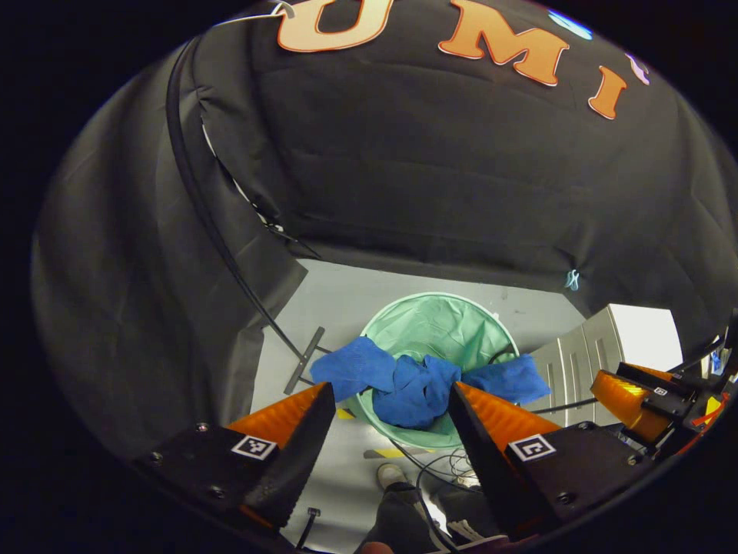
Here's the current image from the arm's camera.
Of the round green laundry hamper at (443, 326) and the spot at pixel (569, 321), which one is farther from the camera?
Answer:
spot at pixel (569, 321)
How far do you reckon the round green laundry hamper at (443, 326) is from the grey cabinet at (581, 354) (mm)? Leave out the unit.
Answer:
439
Compute the depth of the spot at pixel (347, 215) in camera coordinates. Measure in mm. Leave out the unit.
Answer:
889
Camera-to-spot at pixel (408, 153) range (mm)? Leave out the unit.
Answer:
623
Is the grey cabinet at (581, 354) or the spot at pixel (565, 240) the nearer one?
Answer:
grey cabinet at (581, 354)
